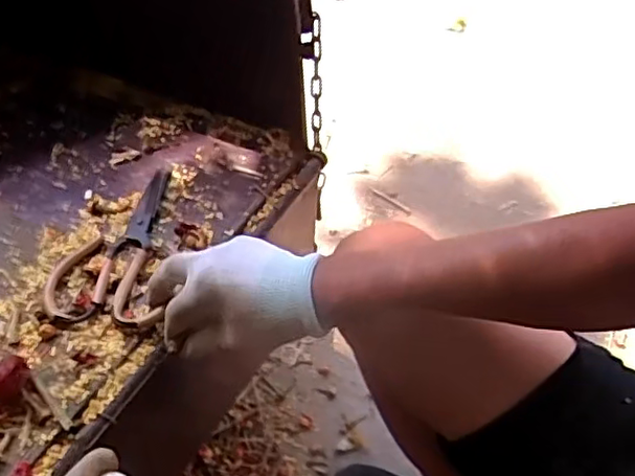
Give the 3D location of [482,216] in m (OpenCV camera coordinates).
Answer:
(0.294, -0.039, 1.191)

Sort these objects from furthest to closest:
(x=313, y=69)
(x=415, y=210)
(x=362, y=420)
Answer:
(x=415, y=210)
(x=362, y=420)
(x=313, y=69)

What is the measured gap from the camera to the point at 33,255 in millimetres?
580

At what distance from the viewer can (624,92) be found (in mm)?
1694

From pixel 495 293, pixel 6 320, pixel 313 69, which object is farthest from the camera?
pixel 313 69

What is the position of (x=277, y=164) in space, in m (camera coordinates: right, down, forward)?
(-0.039, -0.072, 0.646)

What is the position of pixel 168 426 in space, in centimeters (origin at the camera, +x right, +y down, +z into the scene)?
(-21.8, 27.6, 95.3)

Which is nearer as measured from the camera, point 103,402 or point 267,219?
point 103,402

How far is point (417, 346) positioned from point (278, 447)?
433 mm

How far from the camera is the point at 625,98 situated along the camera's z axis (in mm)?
1693

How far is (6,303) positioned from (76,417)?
0.444ft

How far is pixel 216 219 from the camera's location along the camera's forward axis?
0.600 meters

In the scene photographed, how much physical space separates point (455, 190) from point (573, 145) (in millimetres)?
835

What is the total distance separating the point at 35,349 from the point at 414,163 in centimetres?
87.5

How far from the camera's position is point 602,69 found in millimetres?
1740

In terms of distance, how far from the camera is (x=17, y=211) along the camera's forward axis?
0.617m

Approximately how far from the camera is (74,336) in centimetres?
50.9

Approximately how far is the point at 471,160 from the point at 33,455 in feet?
5.783

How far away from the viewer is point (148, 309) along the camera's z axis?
0.520 meters

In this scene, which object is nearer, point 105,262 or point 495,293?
point 495,293

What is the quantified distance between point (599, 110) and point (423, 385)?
1.427 meters

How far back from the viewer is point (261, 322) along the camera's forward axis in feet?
1.455

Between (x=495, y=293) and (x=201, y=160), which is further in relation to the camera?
(x=201, y=160)
